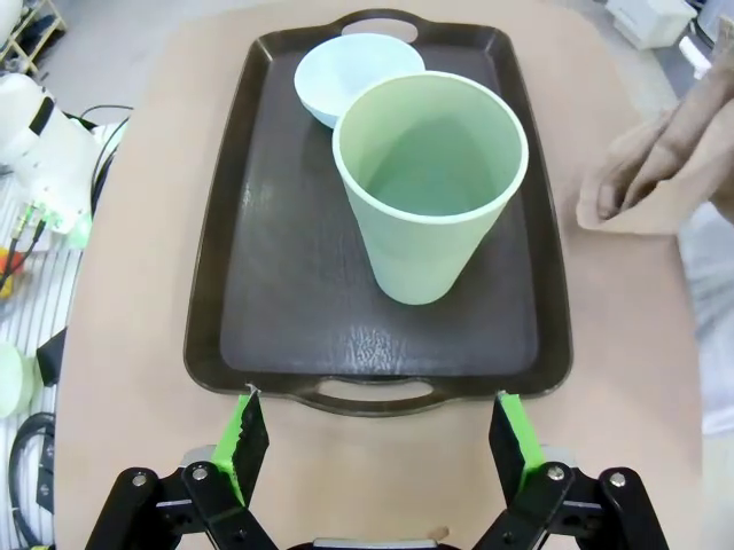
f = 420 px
### The green tumbler at x=430, y=201 is how far from the camera?
A. 45.5 cm
B. 11.8 cm
C. 29.0 cm
D. 18.5 cm
C

### is pixel x=640, y=418 behind pixel x=440, y=20 depth-wise
A. Yes
B. No
B

### depth of pixel x=489, y=287
A. 122.1 cm
B. 48.9 cm
C. 30.9 cm
D. 77.2 cm
C

### What distance is pixel x=237, y=369 from the camera at?
A. 21.1 cm
B. 30.5 cm
B

